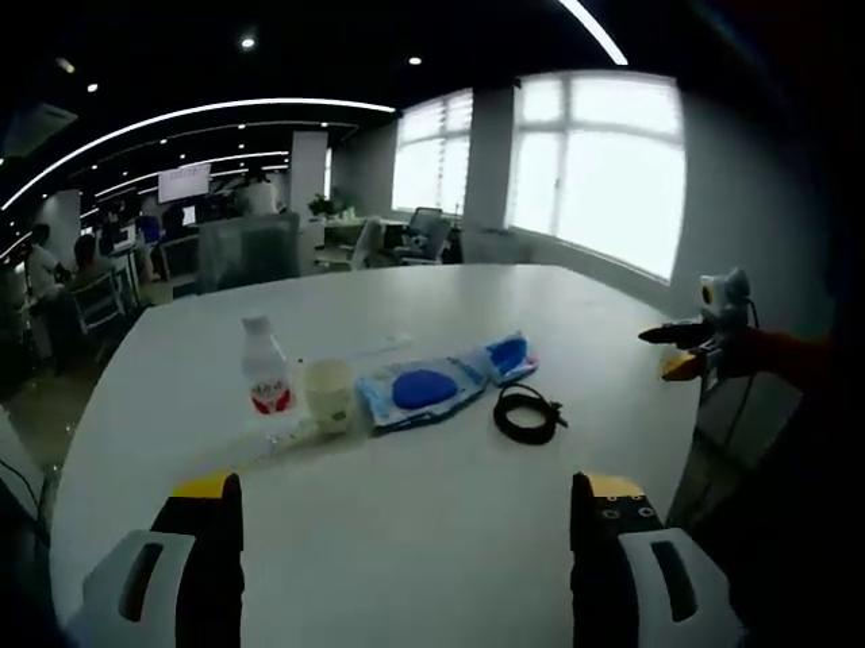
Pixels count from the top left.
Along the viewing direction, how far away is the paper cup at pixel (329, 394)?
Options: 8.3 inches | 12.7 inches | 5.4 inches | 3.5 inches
12.7 inches

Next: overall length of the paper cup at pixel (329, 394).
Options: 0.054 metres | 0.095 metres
0.095 metres

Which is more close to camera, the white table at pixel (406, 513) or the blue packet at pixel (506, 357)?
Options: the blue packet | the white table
the white table

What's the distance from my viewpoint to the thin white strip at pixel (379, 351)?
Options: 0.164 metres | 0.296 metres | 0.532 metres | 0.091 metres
0.532 metres

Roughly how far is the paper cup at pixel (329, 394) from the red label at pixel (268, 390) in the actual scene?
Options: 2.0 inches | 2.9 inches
2.9 inches

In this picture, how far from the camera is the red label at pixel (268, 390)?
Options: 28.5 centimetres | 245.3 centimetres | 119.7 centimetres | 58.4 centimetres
28.5 centimetres

